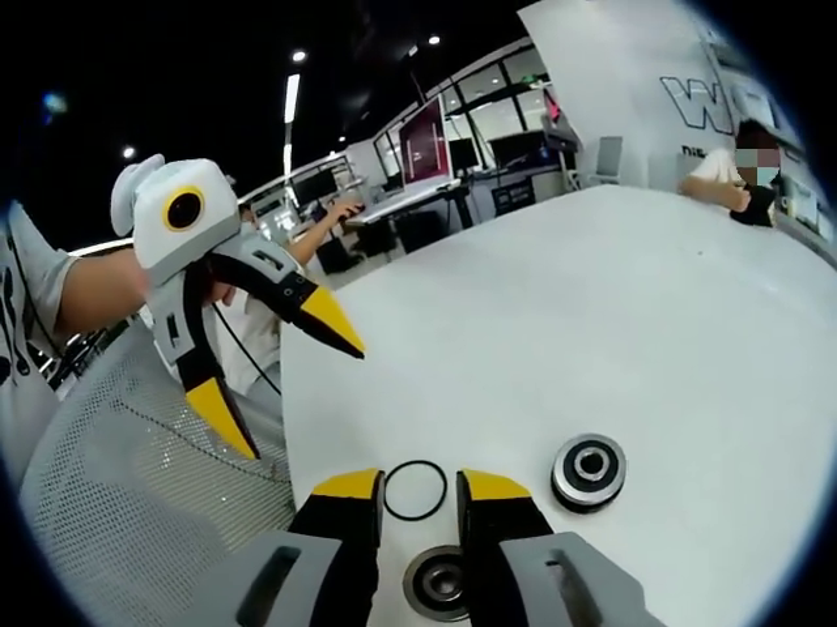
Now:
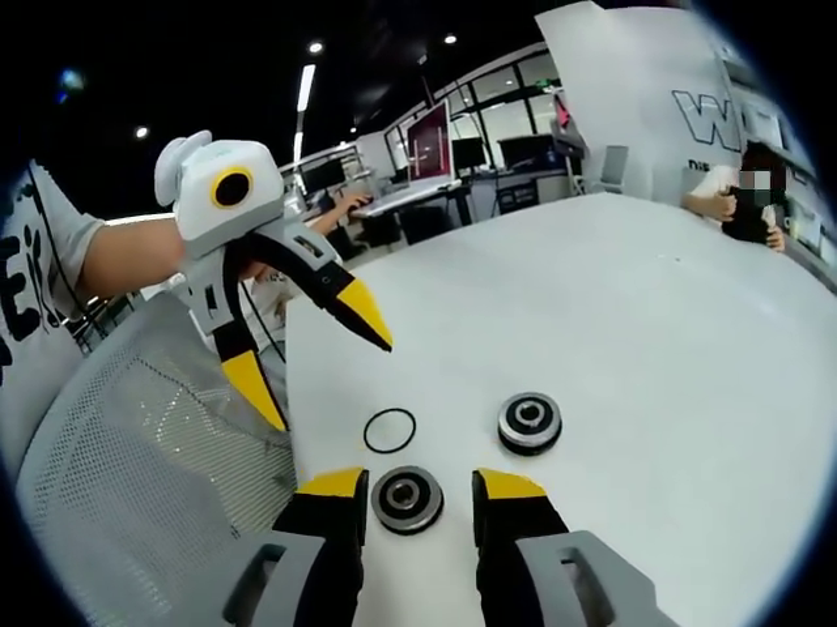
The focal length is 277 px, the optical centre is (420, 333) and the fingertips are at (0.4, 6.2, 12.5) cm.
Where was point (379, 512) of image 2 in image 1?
[415, 602]
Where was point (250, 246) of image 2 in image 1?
[210, 267]
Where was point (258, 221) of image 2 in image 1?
[215, 240]
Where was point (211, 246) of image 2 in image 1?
[170, 271]
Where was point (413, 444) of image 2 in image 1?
[446, 508]
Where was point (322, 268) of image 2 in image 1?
[283, 280]
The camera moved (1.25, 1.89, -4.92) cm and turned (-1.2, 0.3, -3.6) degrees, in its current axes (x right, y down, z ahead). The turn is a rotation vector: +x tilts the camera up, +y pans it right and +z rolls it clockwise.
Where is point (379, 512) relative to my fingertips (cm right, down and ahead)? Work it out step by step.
Same point in image 1: (415, 602)
Lens distortion: too large to triangulate
Depth by eye ~ 13.3 cm
Right of the camera ~ -2.3 cm
Down from the camera ~ 10.2 cm
Offset = (right, down, depth) - fingertips = (-2.3, 10.2, 13.3) - (0.4, 6.2, 12.5) = (-2.7, 4.0, 0.8) cm
Between the fingers? no
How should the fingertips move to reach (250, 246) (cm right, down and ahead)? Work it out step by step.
Same point in image 1: (210, 267)
Lens distortion: too large to triangulate
Depth by eye ~ 16.3 cm
Right of the camera ~ -12.1 cm
Down from the camera ~ -6.2 cm
Offset = (right, down, depth) - fingertips = (-12.1, -6.2, 16.3) - (0.4, 6.2, 12.5) = (-12.5, -12.4, 3.8) cm
Between the fingers? no
